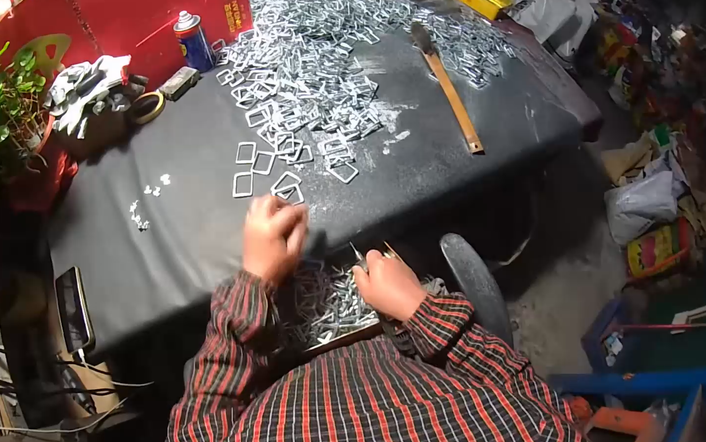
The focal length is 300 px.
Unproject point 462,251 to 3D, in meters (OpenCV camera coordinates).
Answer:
(0.203, 0.054, 0.536)

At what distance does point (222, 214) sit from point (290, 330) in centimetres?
23.0

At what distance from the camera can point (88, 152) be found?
0.46 m

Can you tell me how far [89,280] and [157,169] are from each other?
254 mm

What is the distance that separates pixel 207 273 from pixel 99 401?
1.757ft

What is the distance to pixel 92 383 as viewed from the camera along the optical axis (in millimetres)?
467

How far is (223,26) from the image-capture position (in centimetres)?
60.0

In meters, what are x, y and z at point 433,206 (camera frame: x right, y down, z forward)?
(0.332, -0.065, 1.229)

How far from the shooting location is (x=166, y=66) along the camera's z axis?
55.4cm

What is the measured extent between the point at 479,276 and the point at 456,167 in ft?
0.70

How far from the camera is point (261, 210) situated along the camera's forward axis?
400 mm

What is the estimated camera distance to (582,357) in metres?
1.13

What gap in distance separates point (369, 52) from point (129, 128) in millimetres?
604

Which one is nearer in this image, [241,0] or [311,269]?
[311,269]

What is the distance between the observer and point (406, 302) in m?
0.39

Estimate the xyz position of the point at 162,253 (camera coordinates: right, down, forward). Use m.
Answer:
(-0.323, 0.049, 0.442)

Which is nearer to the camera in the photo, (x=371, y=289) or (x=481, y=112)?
(x=371, y=289)

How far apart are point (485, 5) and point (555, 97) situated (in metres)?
0.45

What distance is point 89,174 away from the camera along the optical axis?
0.47 meters

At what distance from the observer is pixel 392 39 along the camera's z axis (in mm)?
727

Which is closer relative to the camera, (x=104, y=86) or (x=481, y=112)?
(x=104, y=86)
